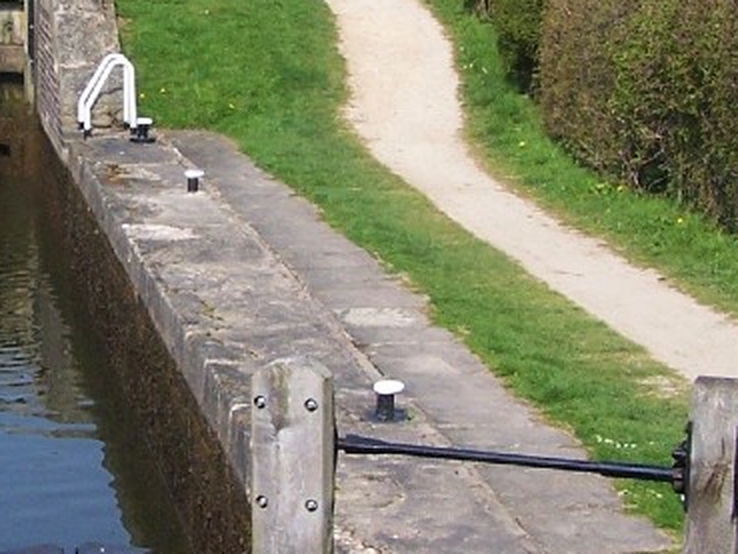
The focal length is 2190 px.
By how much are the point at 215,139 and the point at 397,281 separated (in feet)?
18.3

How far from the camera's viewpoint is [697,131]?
1435 centimetres

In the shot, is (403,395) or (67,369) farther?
(67,369)

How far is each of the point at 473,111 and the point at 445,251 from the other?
5555mm

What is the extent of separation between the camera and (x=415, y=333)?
10925 millimetres

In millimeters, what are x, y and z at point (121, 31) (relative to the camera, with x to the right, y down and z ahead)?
(-2230, -2222, 19646)

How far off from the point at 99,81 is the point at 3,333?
3.00 m

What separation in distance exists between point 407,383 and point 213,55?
10.1 meters

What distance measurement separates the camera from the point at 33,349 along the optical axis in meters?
13.6

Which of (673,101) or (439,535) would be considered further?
(673,101)

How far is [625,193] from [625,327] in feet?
13.0

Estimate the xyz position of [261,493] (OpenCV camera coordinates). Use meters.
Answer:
(-0.26, 0.52, 5.24)

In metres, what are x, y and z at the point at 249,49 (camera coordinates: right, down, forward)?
(-1.08, -2.06, 19.77)

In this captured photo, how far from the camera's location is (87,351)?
13.7 m

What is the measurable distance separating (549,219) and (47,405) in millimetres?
4100

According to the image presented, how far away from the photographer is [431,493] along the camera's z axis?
7605 mm

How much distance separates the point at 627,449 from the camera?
8791 mm

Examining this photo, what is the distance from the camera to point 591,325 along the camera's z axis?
1143cm

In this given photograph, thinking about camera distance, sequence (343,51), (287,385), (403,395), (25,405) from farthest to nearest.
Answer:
(343,51), (25,405), (403,395), (287,385)

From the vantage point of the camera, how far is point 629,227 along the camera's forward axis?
14.4 m

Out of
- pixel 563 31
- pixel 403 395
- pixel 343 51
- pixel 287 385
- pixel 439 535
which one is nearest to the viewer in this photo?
pixel 287 385

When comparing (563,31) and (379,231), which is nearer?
(379,231)

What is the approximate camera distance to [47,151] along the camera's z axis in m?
18.9
